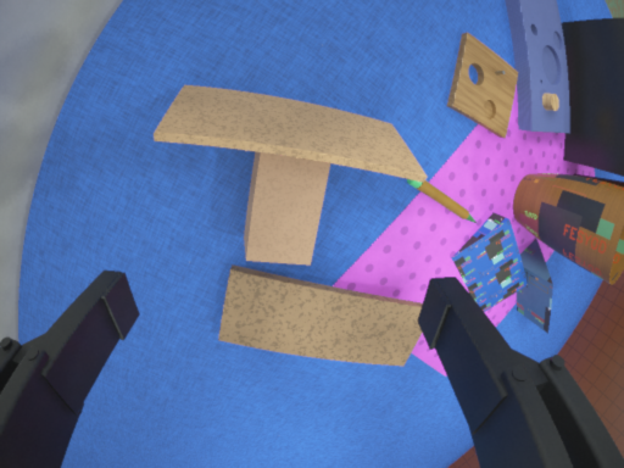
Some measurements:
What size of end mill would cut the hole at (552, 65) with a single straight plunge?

52 mm

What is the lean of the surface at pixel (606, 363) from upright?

0 degrees

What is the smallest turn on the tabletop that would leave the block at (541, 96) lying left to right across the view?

83 degrees

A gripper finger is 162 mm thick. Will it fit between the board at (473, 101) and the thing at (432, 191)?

No

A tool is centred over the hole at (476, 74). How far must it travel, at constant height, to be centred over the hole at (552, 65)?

141 mm

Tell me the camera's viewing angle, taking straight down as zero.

25 degrees

